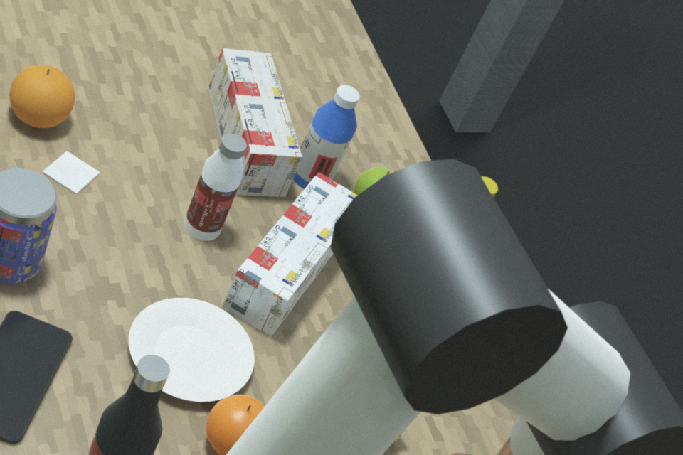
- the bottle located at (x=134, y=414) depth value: 4.1 ft.
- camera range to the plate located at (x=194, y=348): 5.1 ft.
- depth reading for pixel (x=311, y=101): 6.3 ft.
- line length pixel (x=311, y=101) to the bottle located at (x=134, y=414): 2.5 ft.
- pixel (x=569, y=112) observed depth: 11.6 ft.
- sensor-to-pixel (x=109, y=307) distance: 5.1 ft.
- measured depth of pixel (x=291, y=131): 5.7 ft.
